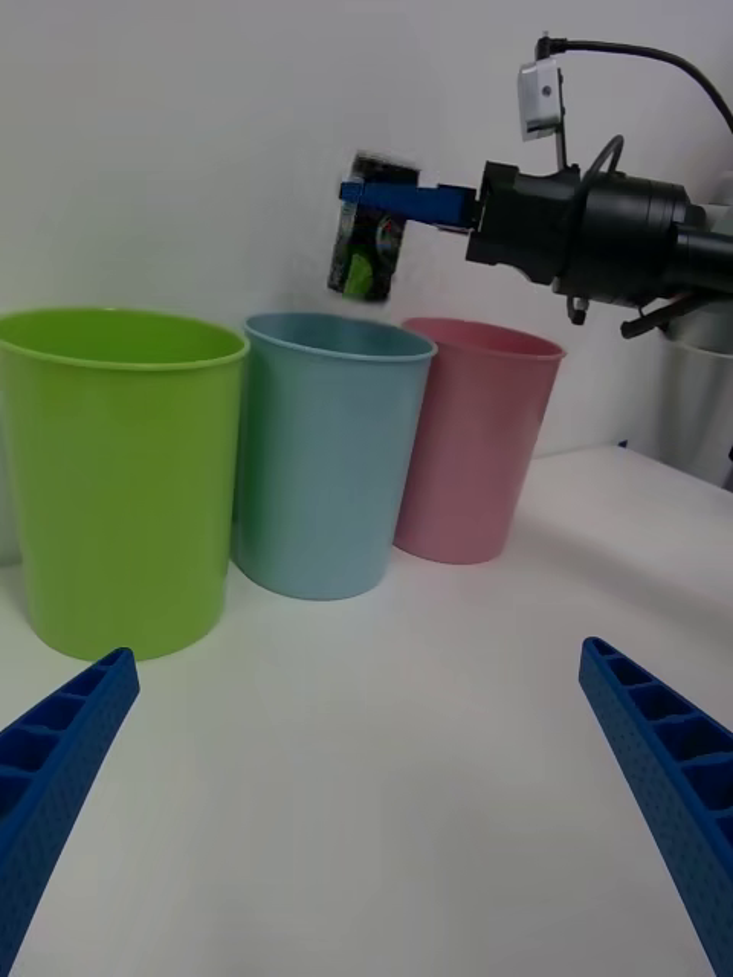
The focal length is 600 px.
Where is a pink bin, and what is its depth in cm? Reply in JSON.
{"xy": [484, 405], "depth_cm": 52.1}
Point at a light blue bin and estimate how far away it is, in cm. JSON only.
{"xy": [327, 438], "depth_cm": 44.6}
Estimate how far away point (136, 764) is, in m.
0.342
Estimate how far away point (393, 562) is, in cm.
59.0
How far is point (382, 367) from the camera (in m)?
0.427
